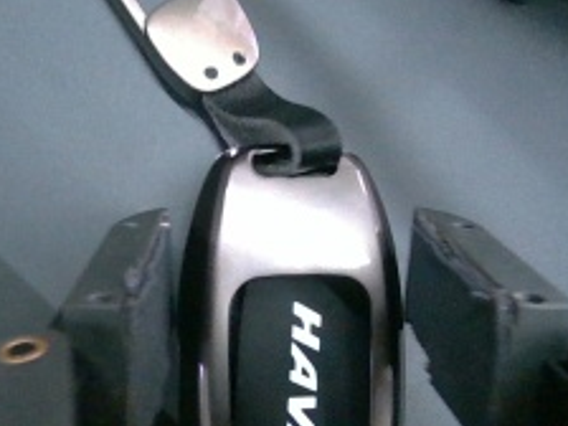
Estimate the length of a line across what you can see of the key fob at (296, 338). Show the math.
Actual size ≈ 3.4 cm
Edges: (181, 338), (399, 338)
Apparent size = 399 - 181 = 218 px
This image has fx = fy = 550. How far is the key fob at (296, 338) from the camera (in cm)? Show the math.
Depth = focal length * actual size / apparent size = 550 * 3.4 / 218 = 8.6 cm
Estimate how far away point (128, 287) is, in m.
0.070
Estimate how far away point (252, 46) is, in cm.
11.6
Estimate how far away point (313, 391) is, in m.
0.083
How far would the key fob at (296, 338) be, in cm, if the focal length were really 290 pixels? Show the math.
Depth = focal length * actual size / apparent size = 290 * 3.4 / 218 = 4.5 cm
